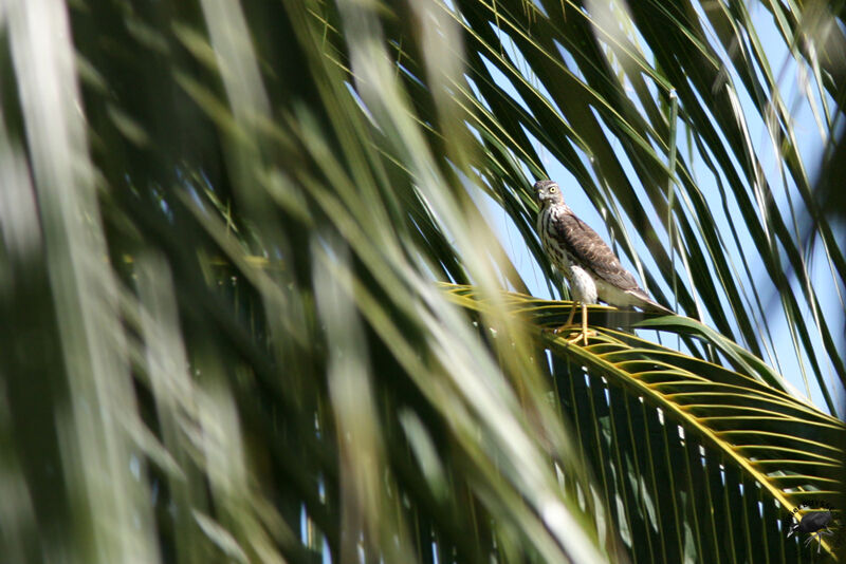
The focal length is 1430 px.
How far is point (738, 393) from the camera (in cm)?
151.6
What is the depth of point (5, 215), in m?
0.96
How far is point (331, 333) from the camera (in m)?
0.98
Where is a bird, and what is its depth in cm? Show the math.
Pixel: (585, 260)
Edge pixels: (534, 184), (619, 306)
Apparent span = √((619 − 534)² + (306 − 184)²) = 149 px
Physical span ≈ 25.0 cm
Distance from the camera = focal length × physical span / apparent span = 1430 × 25.0 / 149 = 239.9 cm
